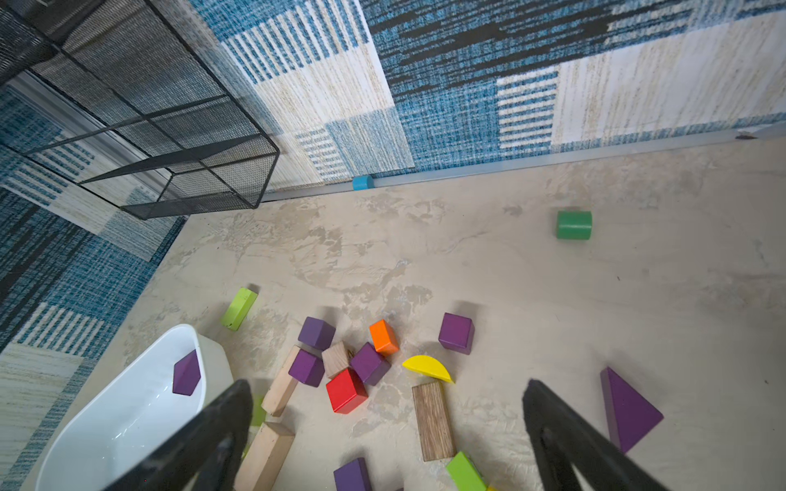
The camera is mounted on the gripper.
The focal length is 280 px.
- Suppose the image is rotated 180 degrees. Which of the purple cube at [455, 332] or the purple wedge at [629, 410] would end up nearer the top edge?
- The purple wedge.
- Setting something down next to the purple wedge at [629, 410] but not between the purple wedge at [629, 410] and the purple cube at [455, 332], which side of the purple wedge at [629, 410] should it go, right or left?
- Right.
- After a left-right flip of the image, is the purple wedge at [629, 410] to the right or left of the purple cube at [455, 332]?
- Left.
